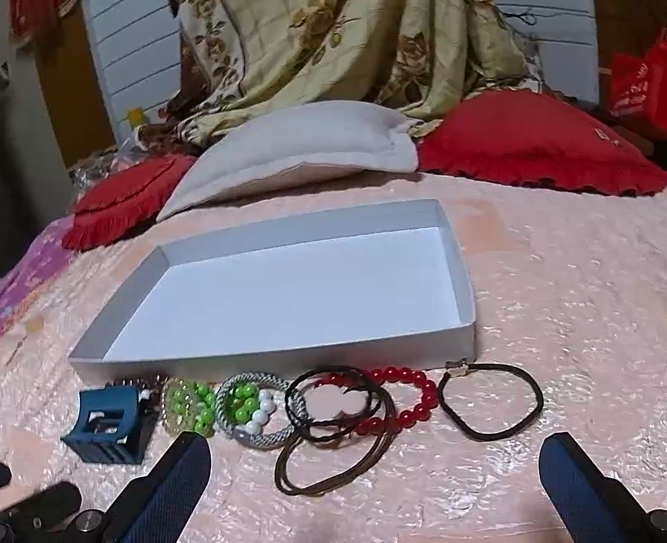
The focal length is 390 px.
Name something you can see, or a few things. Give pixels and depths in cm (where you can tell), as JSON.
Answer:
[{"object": "black hair tie", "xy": [493, 398]}, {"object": "grey woven ring", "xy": [255, 414]}, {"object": "red bead bracelet", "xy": [417, 401]}, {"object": "empty white tray", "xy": [303, 360], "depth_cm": 24.0}]

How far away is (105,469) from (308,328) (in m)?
0.19

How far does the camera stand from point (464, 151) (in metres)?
0.54

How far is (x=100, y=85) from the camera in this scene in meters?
1.20

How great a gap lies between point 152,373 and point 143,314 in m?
0.14

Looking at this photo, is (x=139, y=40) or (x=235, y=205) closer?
(x=235, y=205)

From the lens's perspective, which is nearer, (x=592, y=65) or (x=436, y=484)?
(x=436, y=484)

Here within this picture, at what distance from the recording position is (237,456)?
0.682 ft

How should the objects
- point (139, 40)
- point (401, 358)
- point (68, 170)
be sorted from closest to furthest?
point (401, 358)
point (139, 40)
point (68, 170)

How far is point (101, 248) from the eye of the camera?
63.0 centimetres

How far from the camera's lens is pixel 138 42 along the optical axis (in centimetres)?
113.3

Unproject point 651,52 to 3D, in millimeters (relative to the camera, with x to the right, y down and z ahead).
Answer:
(903, -707, 735)

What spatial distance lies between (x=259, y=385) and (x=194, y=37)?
115.2 centimetres

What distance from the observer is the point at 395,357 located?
23.2 centimetres

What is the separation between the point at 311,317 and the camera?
30.9cm

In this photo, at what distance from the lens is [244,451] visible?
21.0 cm

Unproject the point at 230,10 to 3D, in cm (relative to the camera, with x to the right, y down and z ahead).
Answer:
(-32.7, -80.7, 97.5)

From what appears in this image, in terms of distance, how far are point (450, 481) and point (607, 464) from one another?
8.5 cm
